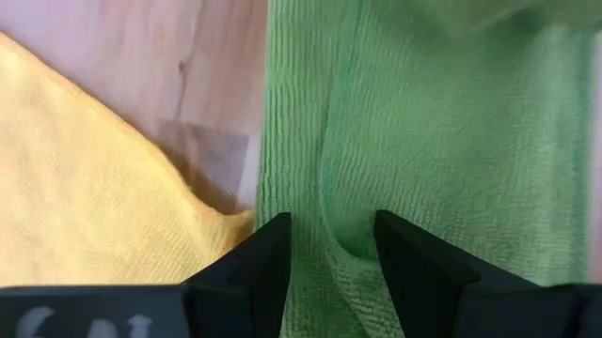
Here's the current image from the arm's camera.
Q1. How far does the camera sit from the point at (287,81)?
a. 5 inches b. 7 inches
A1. a

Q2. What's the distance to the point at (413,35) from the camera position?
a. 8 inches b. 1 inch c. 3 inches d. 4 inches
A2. d

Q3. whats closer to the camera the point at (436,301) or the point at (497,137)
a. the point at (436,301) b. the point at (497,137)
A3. a

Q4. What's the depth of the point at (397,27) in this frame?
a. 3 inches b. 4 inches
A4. b

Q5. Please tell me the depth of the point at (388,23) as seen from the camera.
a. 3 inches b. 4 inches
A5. b

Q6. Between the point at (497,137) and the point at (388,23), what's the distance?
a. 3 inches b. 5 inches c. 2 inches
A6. c

